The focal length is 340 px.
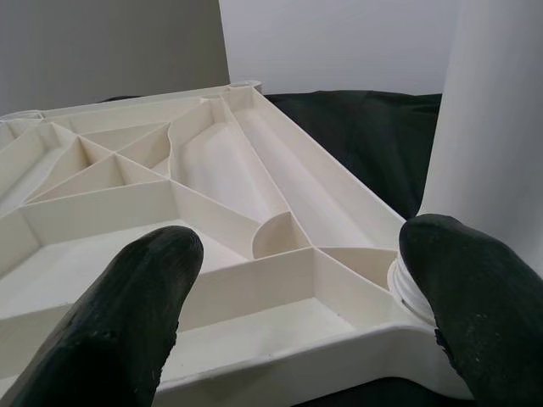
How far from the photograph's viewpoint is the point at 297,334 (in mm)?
142

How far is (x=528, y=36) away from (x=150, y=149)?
0.271 meters

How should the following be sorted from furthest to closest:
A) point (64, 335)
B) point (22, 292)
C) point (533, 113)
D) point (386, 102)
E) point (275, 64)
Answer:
point (275, 64), point (386, 102), point (22, 292), point (533, 113), point (64, 335)

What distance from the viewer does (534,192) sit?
0.094m

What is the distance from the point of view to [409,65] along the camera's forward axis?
1.574 ft

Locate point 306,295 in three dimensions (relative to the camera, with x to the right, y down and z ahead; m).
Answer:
(0.016, 0.045, 0.157)

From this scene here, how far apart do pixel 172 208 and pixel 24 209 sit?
8.1cm

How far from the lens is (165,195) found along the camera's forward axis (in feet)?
0.698

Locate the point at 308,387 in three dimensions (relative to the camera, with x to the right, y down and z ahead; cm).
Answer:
(1.2, 6.3, 11.3)

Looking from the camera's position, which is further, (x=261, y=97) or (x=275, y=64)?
(x=275, y=64)

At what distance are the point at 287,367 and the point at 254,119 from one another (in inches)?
12.84

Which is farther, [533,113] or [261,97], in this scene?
[261,97]

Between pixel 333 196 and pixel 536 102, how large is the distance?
142 millimetres

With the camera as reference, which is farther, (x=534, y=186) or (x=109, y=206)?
(x=109, y=206)

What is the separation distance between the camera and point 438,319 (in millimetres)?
86

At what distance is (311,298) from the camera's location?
6.22 inches

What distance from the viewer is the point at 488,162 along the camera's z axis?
95 millimetres

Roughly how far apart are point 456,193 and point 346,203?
0.102 meters

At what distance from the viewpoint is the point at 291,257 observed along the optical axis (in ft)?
0.483

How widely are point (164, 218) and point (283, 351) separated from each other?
0.456 feet

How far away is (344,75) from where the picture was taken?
0.524 m

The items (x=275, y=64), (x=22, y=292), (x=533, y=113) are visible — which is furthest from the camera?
(x=275, y=64)

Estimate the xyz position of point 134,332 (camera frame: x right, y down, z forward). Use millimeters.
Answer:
(-25, 25, 63)
